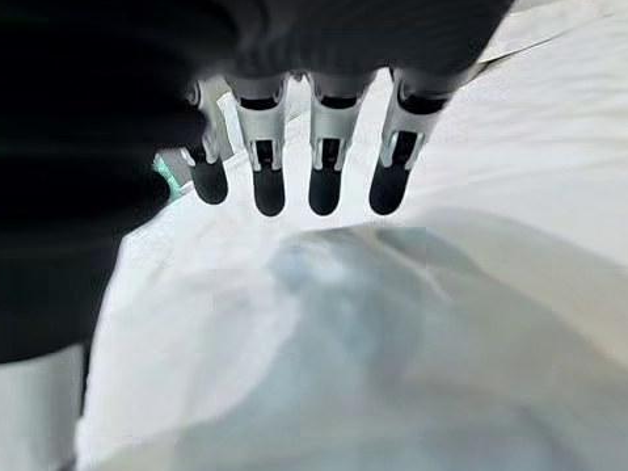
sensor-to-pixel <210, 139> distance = 6 inches
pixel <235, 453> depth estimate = 4 inches
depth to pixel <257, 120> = 6 inches
